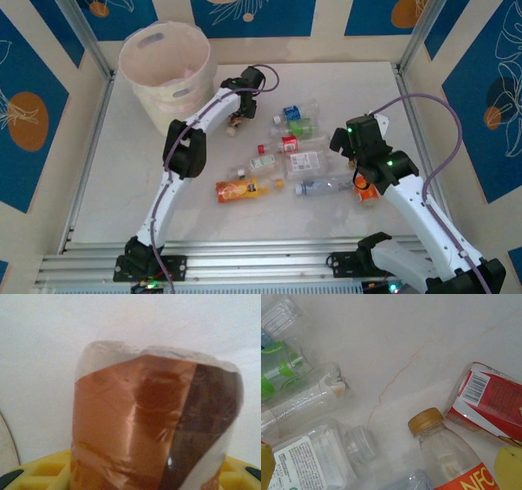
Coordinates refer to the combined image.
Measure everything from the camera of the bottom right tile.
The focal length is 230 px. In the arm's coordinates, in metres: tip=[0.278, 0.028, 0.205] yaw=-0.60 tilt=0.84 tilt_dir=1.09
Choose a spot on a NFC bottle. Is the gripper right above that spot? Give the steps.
NFC bottle: pixel (459, 479)
Going straight down, the gripper lands at: (404, 459)
Gap right in the picture ≈ 0.053 m
Gap up in the picture ≈ -0.018 m
Picture right, in the arm's axes = (cos(yaw), sin(yaw)) = (cos(-0.60), sin(-0.60)) = (0.825, -0.565)
Picture up, in the arm's axes = (-sin(yaw), cos(yaw)) = (0.565, 0.825)
Move = gap right × picture right + gap up × picture up = 0.053 × (0.825, -0.565) + (-0.018) × (0.565, 0.825) = (0.034, -0.045) m
Target = tip + move = (0.278, 0.028) + (0.034, -0.045) = (0.312, -0.017) m
Length of the move = √(0.034² + (-0.045)²) = 0.056 m
Lined up (within 0.02 m)? 0.056 ≥ 0.02, so no
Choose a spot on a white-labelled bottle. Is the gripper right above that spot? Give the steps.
White-labelled bottle: pixel (305, 465)
Going straight down, the gripper lands at: (404, 459)
Gap right in the picture ≈ -0.103 m
Gap up in the picture ≈ -0.007 m
Picture right, in the arm's axes = (cos(yaw), sin(yaw)) = (cos(-0.60), sin(-0.60)) = (0.825, -0.565)
Picture up, in the arm's axes = (-sin(yaw), cos(yaw)) = (0.565, 0.825)
Move = gap right × picture right + gap up × picture up = -0.103 × (0.825, -0.565) + (-0.007) × (0.565, 0.825) = (-0.089, 0.052) m
Target = tip + move = (0.278, 0.028) + (-0.089, 0.052) = (0.189, 0.080) m
Length of the move = √((-0.089)² + 0.052²) = 0.103 m
Lined up (within 0.02 m)? 0.103 ≥ 0.02, so no
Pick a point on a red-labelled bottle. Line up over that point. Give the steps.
Red-labelled bottle: pixel (507, 405)
Going straight down, the gripper lands at: (404, 459)
Gap right in the picture ≈ 0.106 m
Gap up in the picture ≈ 0.049 m
Picture right, in the arm's axes = (cos(yaw), sin(yaw)) = (cos(-0.60), sin(-0.60)) = (0.825, -0.565)
Picture up, in the arm's axes = (-sin(yaw), cos(yaw)) = (0.565, 0.825)
Move = gap right × picture right + gap up × picture up = 0.106 × (0.825, -0.565) + 0.049 × (0.565, 0.825) = (0.115, -0.019) m
Target = tip + move = (0.278, 0.028) + (0.115, -0.019) = (0.393, 0.009) m
Length of the move = √(0.115² + (-0.019)²) = 0.117 m
Lined up before moving (within 0.02 m)? 0.117 ≥ 0.02, so no
